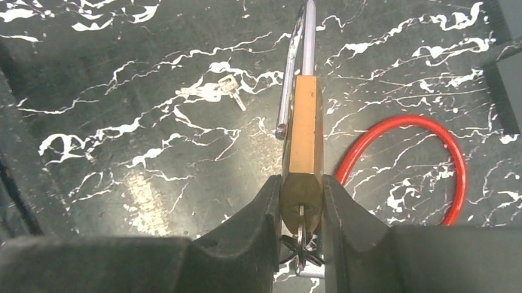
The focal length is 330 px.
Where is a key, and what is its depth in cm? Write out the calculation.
Pixel: (228, 84)
Opposite edges: (223, 77), (245, 109)
Size in the image = sqrt((245 - 223)**2 + (109 - 77)**2) = 39 px
Actual size ~ 4.1 cm
Depth = focal length * actual size / size in the image = 330 * 4.1 / 39 = 34.7 cm
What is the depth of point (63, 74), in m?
0.308
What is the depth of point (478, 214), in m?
0.433
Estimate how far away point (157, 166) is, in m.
0.329
